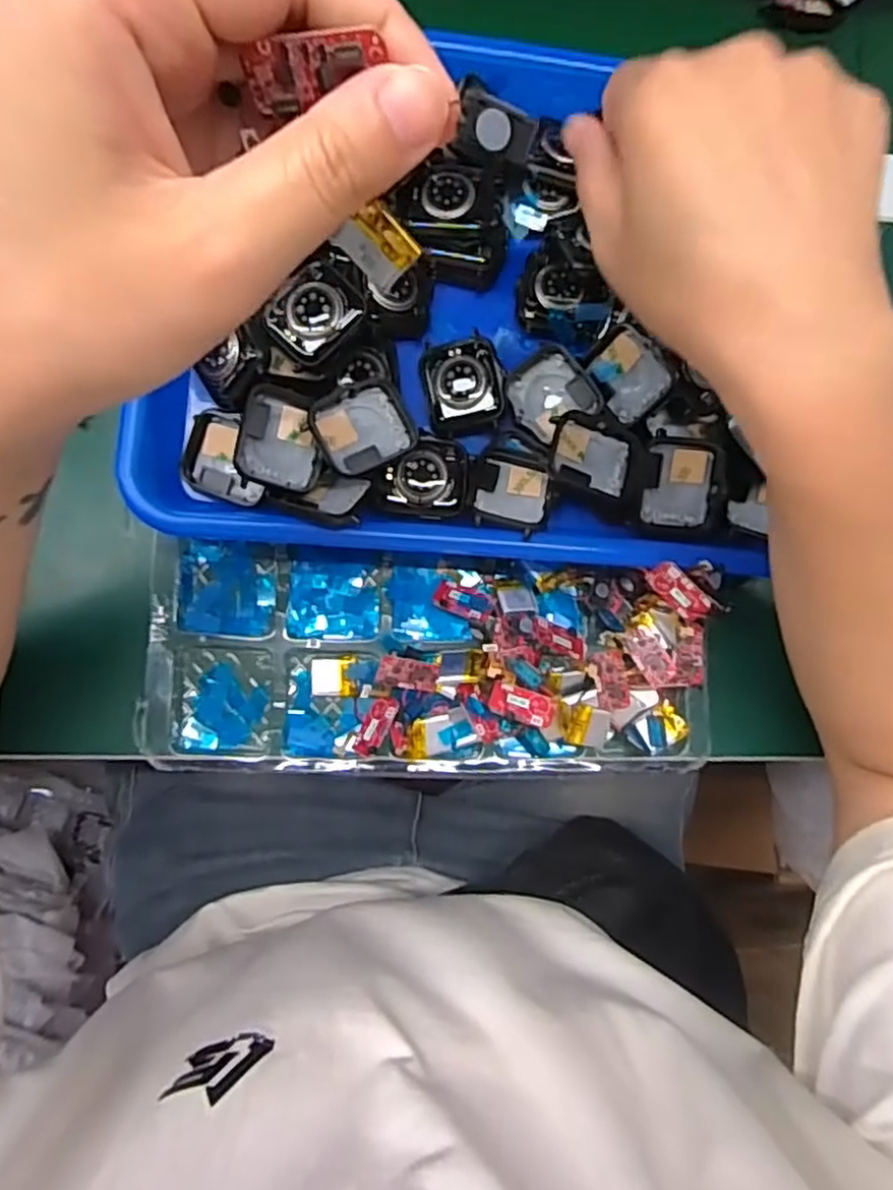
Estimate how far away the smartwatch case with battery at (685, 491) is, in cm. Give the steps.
Edge pixels: (680, 439), (680, 535)
Actual span: about 4.3 cm
Apparent span = 535 - 439 = 96 px
Focal length: about 710 px
Depth = focal length * actual span / apparent span = 710 * 4.3 / 96 = 31.8 cm
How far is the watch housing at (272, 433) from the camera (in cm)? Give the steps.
Edge pixels: (278, 386), (278, 489)
Actual span: about 4.4 cm
Apparent span = 489 - 386 = 103 px
Depth = focal length * actual span / apparent span = 710 * 4.4 / 103 = 30.3 cm
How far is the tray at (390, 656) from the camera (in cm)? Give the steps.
Edge pixels: (146, 649), (708, 682)
Actual span: about 25.9 cm
Apparent span = sqrt((708 - 146)^2 + (682 - 649)^2) = 563 px
Depth = focal length * actual span / apparent span = 710 * 25.9 / 563 = 32.7 cm
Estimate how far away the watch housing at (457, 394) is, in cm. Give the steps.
Edge pixels: (463, 340), (462, 435)
Actual span: about 4.4 cm
Apparent span = sqrt((463 - 462)^2 + (435 - 340)^2) = 95 px
Depth = focal length * actual span / apparent span = 710 * 4.4 / 95 = 32.9 cm
